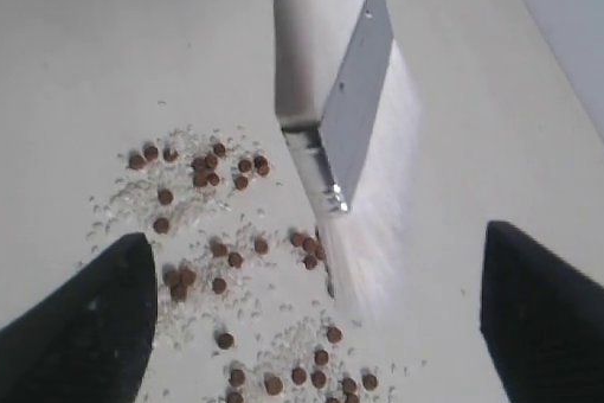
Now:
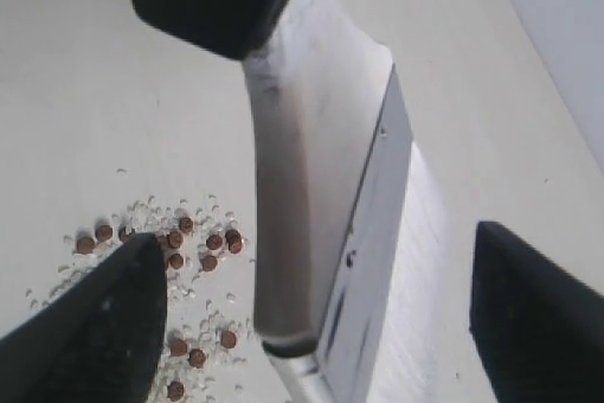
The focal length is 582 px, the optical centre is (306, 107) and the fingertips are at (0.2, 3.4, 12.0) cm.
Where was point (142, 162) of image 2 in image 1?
[179, 97]
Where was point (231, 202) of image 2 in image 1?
[257, 132]
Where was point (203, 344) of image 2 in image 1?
[240, 249]
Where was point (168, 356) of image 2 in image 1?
[211, 257]
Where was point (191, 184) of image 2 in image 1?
[222, 118]
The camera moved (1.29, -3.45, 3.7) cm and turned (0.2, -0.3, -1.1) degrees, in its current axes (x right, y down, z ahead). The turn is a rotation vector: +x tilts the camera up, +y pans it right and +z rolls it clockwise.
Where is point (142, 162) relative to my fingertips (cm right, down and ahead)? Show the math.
Match in image 1: (179, 97)
Lens distortion: small
Corrected for the turn = (179, 97) rotated by (-0.2, 0.3, 1.1) degrees = (182, 97)
Shift in y = 97 − 162 = -65 px
Pixels from centre = 97 − 107 = -10 px
Depth = (focal length × move down − pixels from centre × move ahead) ÷ shift = (582 × (-3.45) − (-10) × 3.7) ÷ (-65) = (-2007.9 − (-37)) ÷ (-65) = -1970.9 ÷ (-65) = 30.3 cm
Right of the camera = (x − centre x) × depth ÷ focal length = (142 − 306) × 30.3 ÷ 582 = -8.5 cm
Down from the camera = (y − centre y) × depth ÷ focal length = (162 − 107) × 30.3 ÷ 582 = 2.9 cm
From the fingertips = (right, down, depth) − fingertips = (-8.5, 2.9, 30.3) − (0.2, 3.4, 12.0) = (-8.7, -0.5, 18.3) cm
If I closed now, would that point be between the fingertips? no
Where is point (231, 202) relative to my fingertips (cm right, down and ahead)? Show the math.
Match in image 1: (257, 132)
Lens distortion: small
Corrected for the turn = (257, 132) rotated by (-0.2, 0.3, 1.1) degrees = (260, 133)
Shift in y = 133 − 202 = -69 px
Pixels from centre = 133 − 107 = 26 px
Depth = (focal length × move down − pixels from centre × move ahead) ÷ shift = (582 × (-3.45) − 26 × 3.7) ÷ (-69) = (-2007.9 − 96.2) ÷ (-69) = -2104.1 ÷ (-69) = 30.5 cm
Right of the camera = (x − centre x) × depth ÷ focal length = (231 − 306) × 30.5 ÷ 582 = -3.9 cm
Down from the camera = (y − centre y) × depth ÷ focal length = (202 − 107) × 30.5 ÷ 582 = 5.0 cm
From the fingertips = (right, down, depth) − fingertips = (-3.9, 5.0, 30.5) − (0.2, 3.4, 12.0) = (-4.1, 1.6, 18.5) cm
If I closed now, would that point be between the fingertips? no
